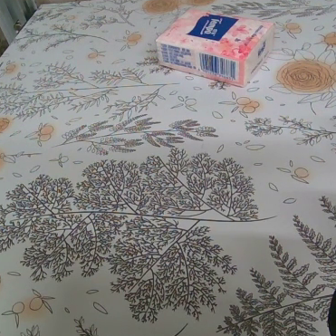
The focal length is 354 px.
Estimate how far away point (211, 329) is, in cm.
15.4
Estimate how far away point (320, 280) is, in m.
0.160
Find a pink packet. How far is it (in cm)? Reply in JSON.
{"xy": [215, 45], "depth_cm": 25.0}
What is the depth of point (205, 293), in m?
0.164
